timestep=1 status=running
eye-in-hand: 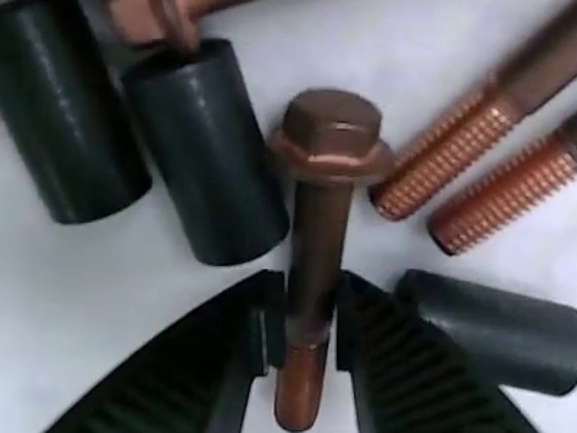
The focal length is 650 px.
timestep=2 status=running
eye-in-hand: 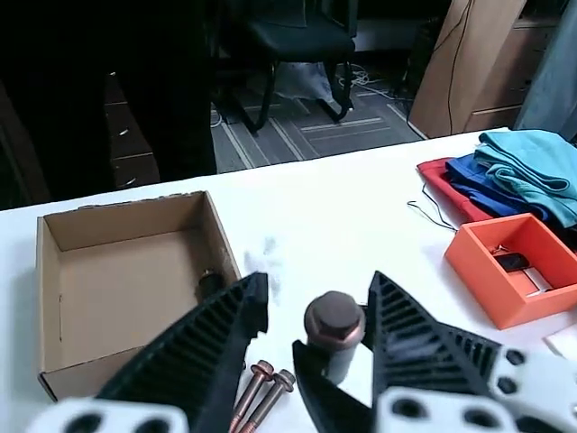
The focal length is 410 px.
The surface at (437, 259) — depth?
46.1 cm
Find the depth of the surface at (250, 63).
193.9 cm
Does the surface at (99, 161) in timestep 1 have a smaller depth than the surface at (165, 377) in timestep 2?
no
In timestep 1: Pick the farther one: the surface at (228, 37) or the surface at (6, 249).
the surface at (6, 249)
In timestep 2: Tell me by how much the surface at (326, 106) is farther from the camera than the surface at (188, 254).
150.5 cm
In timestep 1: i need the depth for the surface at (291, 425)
14.5 cm
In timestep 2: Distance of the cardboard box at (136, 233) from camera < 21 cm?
no
